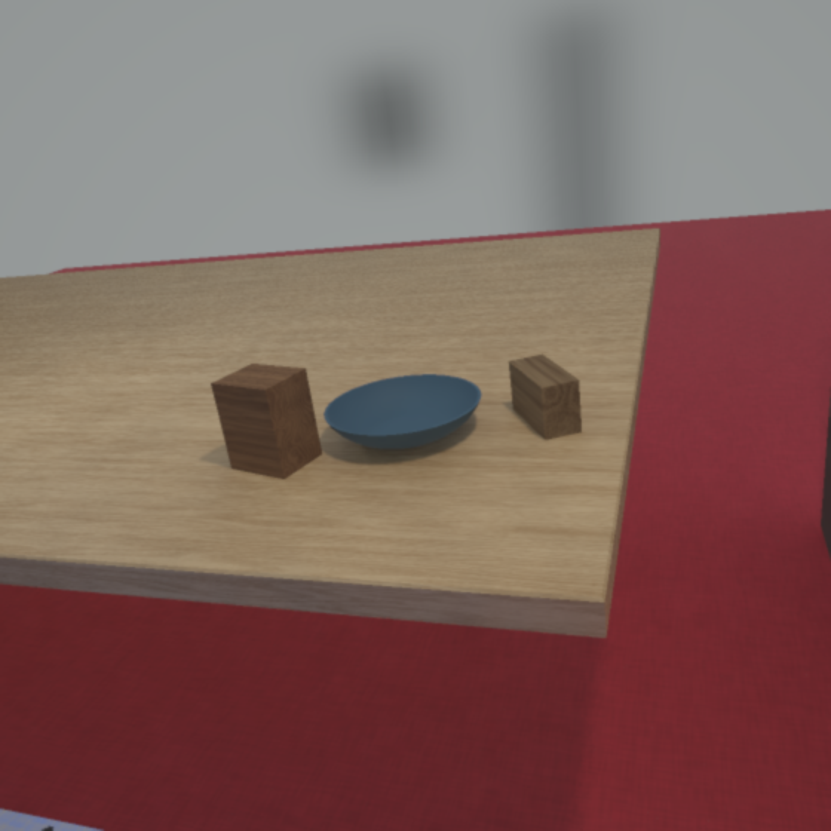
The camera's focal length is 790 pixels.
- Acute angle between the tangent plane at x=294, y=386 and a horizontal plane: 90 deg
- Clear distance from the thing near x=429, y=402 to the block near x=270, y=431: 0.3 inches
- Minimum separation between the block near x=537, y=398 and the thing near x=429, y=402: 1.3 inches
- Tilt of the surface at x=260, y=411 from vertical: 0 deg
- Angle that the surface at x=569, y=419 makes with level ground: 90 deg
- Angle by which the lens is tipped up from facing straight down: 68 deg
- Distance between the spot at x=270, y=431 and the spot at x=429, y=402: 7.0 inches
